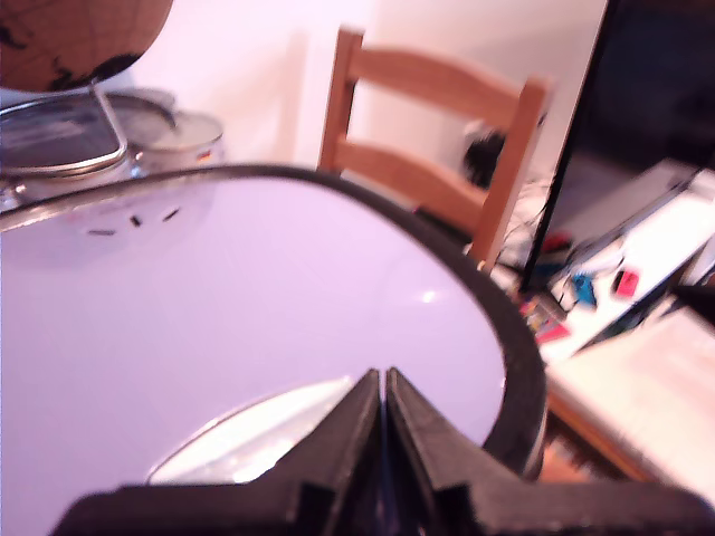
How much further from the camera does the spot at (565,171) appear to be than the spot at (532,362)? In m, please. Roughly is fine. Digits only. 0.68
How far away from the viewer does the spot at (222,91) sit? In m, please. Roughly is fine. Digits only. 0.72
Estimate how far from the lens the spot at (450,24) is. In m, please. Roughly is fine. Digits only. 0.94
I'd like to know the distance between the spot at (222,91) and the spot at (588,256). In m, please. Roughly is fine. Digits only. 0.83
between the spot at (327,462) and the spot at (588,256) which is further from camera spot at (588,256)
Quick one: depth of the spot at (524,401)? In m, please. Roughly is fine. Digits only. 0.15
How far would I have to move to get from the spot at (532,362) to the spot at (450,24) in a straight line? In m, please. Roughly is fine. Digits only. 0.92
